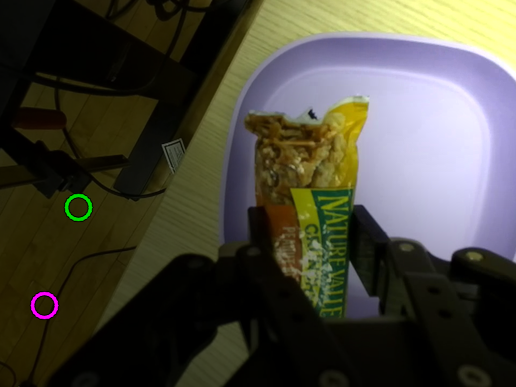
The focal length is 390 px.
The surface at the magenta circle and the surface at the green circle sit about 31cm from each other.
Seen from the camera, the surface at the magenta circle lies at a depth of 109cm.
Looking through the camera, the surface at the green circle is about 104cm away.
